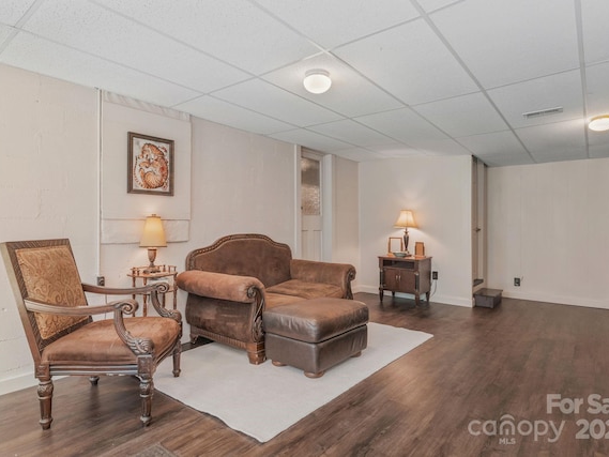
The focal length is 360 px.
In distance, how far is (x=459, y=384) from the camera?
261 centimetres

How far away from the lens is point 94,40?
7.08 ft

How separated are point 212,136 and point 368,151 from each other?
2391 mm

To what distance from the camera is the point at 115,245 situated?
313 centimetres

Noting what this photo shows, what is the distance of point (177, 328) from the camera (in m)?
2.54

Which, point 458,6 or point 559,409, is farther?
point 559,409

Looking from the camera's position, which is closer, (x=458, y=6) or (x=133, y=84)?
(x=458, y=6)

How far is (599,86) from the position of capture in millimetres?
2606

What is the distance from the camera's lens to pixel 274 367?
2.92 metres

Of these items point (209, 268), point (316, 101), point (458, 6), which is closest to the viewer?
point (458, 6)

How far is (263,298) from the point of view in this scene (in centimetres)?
302

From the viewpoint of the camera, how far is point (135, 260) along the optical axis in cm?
326

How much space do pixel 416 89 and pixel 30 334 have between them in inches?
120

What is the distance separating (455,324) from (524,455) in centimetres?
249

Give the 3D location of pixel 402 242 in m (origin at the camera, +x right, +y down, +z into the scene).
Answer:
(1.59, 0.22, 5.77)

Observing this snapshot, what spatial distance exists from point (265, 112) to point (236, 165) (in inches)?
33.5

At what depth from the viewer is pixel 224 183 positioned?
4.03 meters

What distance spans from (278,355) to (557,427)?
6.19 ft

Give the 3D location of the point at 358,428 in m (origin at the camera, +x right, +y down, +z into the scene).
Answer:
(0.31, 1.15, 2.06)

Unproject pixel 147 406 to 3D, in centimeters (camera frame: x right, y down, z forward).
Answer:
(-90, 102, 210)

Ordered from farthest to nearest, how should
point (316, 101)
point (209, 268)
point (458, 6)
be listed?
point (209, 268)
point (316, 101)
point (458, 6)

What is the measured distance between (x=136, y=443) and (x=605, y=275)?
6103 mm

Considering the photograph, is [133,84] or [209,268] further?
[209,268]
